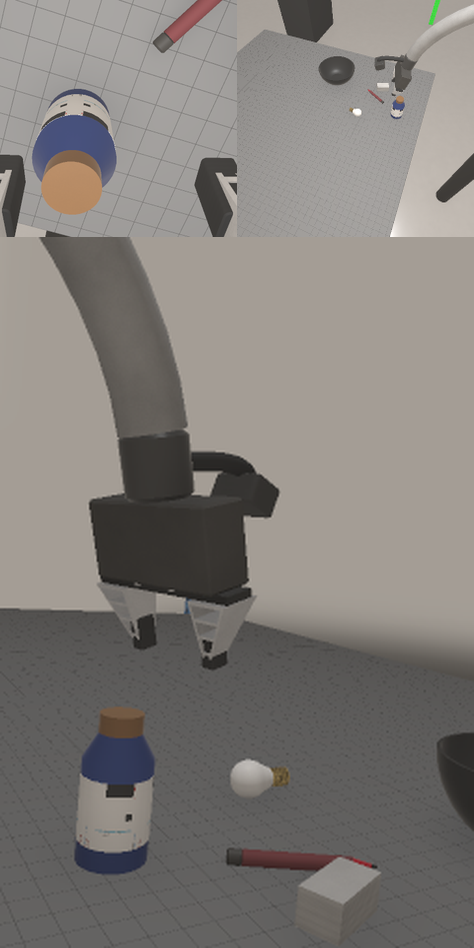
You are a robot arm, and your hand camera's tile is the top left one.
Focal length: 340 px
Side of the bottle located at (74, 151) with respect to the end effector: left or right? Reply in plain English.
With the gripper as reference, the bottle located at (74, 151) sits to the left.
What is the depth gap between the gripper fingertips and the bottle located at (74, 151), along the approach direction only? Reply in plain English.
The approach-axis offset between the TCP and the bottle located at (74, 151) is 4.5 cm.
